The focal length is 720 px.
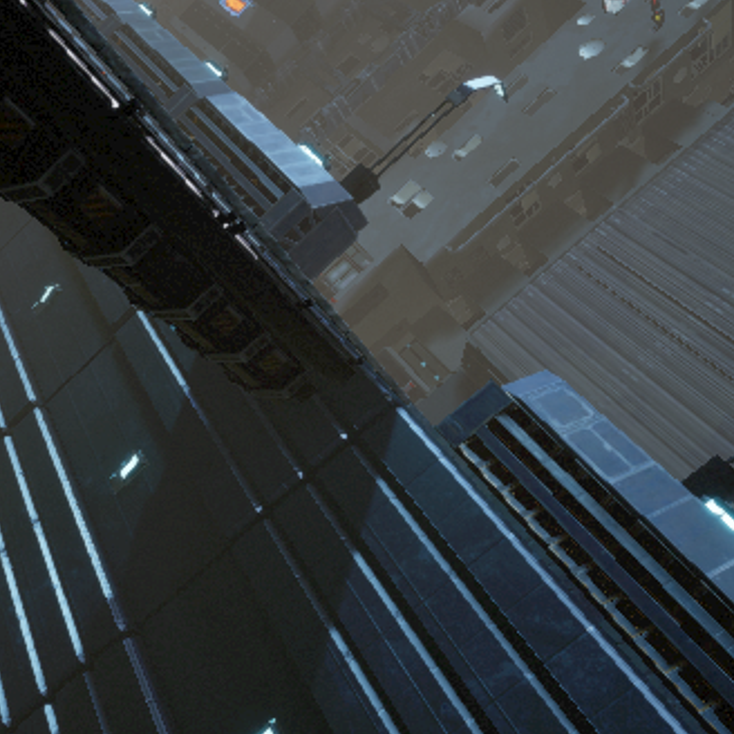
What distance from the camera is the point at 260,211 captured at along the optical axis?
15751 millimetres

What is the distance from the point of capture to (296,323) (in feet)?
34.2

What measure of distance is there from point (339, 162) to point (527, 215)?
8681mm

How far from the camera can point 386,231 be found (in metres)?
30.1

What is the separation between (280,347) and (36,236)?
398 inches

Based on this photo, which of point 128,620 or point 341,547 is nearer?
point 341,547

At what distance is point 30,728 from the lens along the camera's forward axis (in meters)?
11.3

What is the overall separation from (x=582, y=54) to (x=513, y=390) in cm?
2298

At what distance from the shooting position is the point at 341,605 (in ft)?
33.9

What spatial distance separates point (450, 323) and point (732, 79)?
1811 centimetres

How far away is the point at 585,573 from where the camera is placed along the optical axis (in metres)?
9.85

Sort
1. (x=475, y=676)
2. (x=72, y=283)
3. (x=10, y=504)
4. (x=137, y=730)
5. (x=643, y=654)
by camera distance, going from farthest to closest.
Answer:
(x=72, y=283) > (x=10, y=504) > (x=137, y=730) > (x=643, y=654) > (x=475, y=676)

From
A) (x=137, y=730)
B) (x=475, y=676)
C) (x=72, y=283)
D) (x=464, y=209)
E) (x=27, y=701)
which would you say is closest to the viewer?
(x=475, y=676)

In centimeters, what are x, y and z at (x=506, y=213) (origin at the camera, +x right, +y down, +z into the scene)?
(525, -595, 2956)

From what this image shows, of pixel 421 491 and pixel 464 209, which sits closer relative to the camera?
pixel 421 491

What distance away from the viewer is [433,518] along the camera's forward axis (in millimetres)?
10439

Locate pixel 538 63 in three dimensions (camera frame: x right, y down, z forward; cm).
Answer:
(663, -1217, 3087)

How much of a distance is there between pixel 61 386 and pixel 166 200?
8.84 metres

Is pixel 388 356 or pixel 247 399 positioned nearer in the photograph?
pixel 247 399

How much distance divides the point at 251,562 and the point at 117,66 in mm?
7754

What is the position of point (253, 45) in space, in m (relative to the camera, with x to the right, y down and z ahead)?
(-5.69, -15.53, 35.06)

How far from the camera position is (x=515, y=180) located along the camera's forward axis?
1130 inches

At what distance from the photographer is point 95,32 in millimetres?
5670
